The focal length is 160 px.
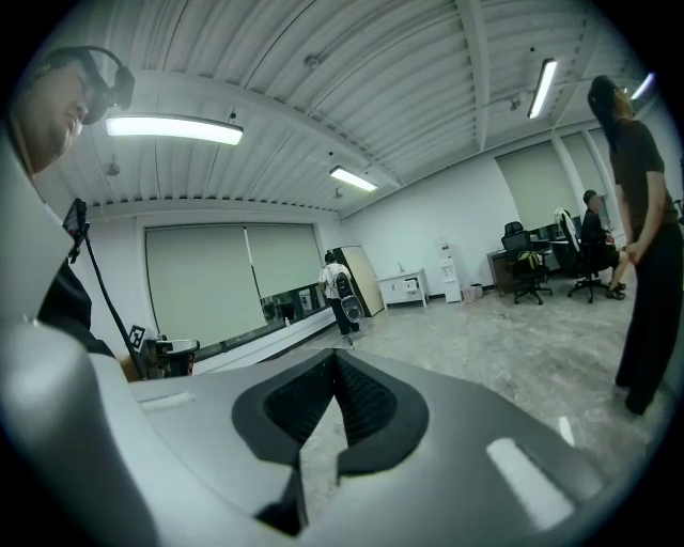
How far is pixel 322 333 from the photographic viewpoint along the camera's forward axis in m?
3.472

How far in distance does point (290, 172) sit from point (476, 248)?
12.827 feet

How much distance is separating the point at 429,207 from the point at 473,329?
277.8 cm

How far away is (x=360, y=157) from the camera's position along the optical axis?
2141 millimetres

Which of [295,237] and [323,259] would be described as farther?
[323,259]

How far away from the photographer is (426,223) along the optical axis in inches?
135.01

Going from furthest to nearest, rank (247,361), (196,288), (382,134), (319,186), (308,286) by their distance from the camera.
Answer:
1. (308,286)
2. (319,186)
3. (247,361)
4. (196,288)
5. (382,134)

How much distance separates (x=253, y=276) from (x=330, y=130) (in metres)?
2.737

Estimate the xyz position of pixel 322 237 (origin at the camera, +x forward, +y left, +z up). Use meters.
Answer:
(4.178, 0.407, 0.836)

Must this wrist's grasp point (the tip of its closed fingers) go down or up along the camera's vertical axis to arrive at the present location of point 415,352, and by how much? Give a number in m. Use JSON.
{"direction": "down", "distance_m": 0.975}

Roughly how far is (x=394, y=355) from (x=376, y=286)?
2.544m

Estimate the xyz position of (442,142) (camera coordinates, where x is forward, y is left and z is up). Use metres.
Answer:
(2.231, -1.958, 2.365)

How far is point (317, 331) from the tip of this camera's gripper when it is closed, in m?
3.690

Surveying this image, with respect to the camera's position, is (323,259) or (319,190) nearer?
(319,190)

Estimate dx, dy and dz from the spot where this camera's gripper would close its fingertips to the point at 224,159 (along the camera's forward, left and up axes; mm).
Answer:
(1507, 1462, 1488)

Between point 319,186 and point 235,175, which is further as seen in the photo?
point 319,186

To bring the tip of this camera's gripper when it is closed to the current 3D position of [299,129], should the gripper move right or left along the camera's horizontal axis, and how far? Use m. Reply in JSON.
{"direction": "left", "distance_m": 0.398}

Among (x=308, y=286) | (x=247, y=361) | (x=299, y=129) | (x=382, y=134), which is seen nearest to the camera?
(x=299, y=129)

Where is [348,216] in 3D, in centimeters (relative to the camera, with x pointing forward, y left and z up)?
(483.3, -34.5, 164.1)

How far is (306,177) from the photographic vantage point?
266.9 cm

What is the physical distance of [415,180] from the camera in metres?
3.223

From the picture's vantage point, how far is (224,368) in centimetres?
212.3

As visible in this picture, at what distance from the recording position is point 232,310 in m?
2.531

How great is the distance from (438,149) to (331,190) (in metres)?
2.402

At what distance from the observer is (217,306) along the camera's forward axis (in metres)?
2.363

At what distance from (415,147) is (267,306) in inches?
161.36

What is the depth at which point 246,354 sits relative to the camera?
2.443 metres
